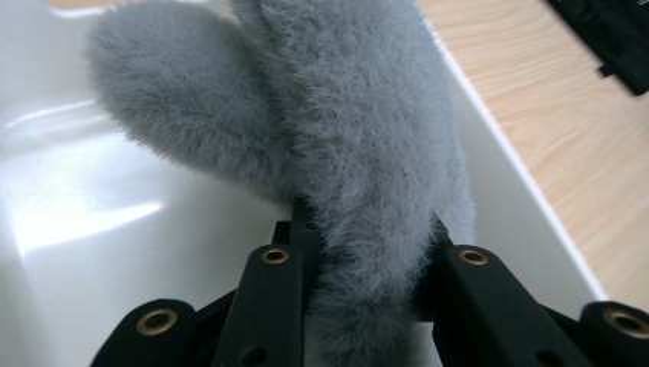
Of the spot at pixel (173, 188) and the spot at pixel (616, 227), the more distant from the viewpoint is the spot at pixel (616, 227).
By my estimate, the spot at pixel (114, 216) is 16.7 centimetres from the camera.
From the viewpoint of this photo, the spot at pixel (192, 173) is 18.6 centimetres away.
Of the spot at pixel (556, 64) and the spot at pixel (270, 260), the camera is closer to the spot at pixel (270, 260).
From where the picture was taken, the spot at pixel (176, 49) is about 8.8 centimetres away.
The real-world distance between the spot at pixel (270, 260) and the spot at pixel (556, 64) is approximately 39.9 centimetres.
